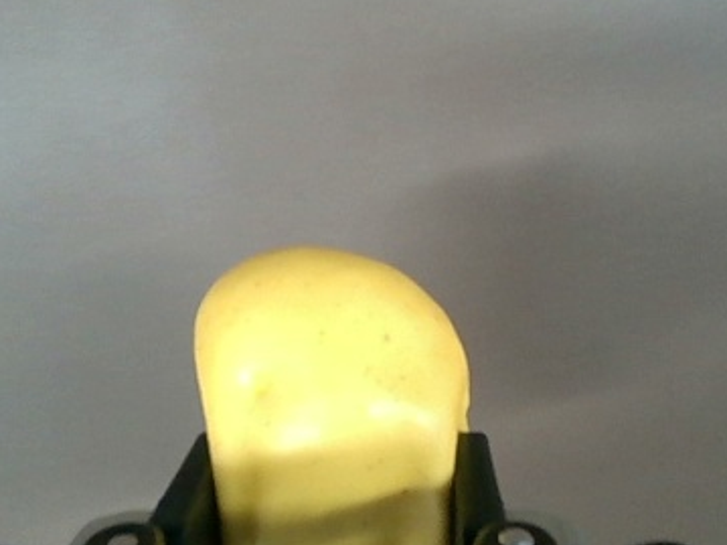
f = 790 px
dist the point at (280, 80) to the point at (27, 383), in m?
Straight line: 0.158 m.
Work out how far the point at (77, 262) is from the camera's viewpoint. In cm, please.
Around 30.8 cm.
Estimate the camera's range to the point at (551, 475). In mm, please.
Roughly 323 mm.
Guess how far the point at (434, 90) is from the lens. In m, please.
I'd estimate 0.288 m.
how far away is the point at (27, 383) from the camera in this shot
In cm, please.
32.0 cm.
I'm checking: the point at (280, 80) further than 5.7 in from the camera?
Yes.
